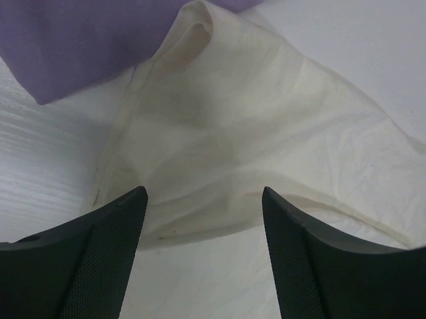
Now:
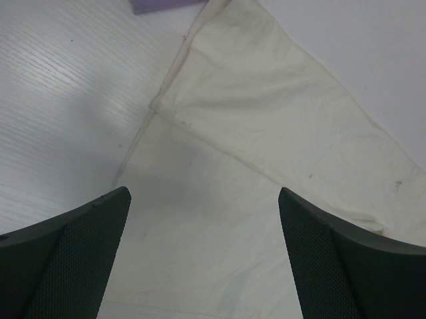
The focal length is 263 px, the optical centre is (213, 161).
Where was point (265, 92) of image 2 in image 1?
[268, 147]
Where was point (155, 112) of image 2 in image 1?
hidden
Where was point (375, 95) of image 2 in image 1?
[423, 108]
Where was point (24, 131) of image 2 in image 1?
out of view
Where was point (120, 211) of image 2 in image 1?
on the gripper
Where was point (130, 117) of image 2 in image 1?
hidden
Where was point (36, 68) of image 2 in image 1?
out of view
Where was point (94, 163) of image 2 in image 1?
hidden
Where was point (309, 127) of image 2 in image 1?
[331, 172]
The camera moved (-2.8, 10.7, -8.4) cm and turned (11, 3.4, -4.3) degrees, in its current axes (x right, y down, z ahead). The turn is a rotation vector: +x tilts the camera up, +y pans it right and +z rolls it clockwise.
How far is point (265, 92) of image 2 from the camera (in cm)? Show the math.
Match in image 1: (268, 147)
Lens distortion: small
Without the rotation = (268, 147) rotated by (-11, -3.4, 4.3) degrees = (251, 201)
Shift in y = 201 - 92 = 109 px
Pixels from centre = 201 - 161 = 40 px
Depth = (focal length * move down - pixels from centre * move ahead) / shift = (263 * 10.7 - 40 * (-8.4)) / 109 = (2814.1 - (-336)) / 109 = 3150.1 / 109 = 28.9 cm
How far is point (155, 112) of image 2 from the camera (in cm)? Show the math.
Match in image 1: hidden, so can't triangulate
Depth by eye: about 24.4 cm
